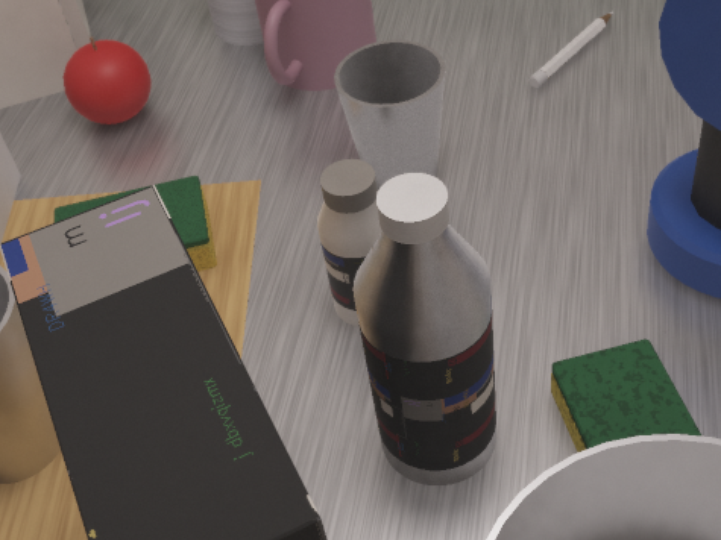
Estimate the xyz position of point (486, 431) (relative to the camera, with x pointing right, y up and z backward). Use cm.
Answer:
(6.4, -8.2, -51.2)

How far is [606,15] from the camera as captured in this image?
2.562 ft

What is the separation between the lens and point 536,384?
0.562 m

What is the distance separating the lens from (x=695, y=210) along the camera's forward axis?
590 millimetres

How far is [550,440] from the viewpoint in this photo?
537mm

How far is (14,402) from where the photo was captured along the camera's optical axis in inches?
20.28

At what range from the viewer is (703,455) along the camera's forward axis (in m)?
0.424

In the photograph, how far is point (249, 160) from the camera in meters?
0.725

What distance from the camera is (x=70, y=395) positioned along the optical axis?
32.8 cm

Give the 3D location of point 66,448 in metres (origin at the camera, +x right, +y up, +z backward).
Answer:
(-0.091, -0.055, -0.314)

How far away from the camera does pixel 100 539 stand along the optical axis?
29.1 centimetres

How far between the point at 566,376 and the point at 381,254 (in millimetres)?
154

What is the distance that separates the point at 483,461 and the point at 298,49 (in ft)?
1.182

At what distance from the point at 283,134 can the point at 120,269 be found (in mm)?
390

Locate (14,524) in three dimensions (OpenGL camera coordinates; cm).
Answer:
(-18.4, -13.5, -54.2)
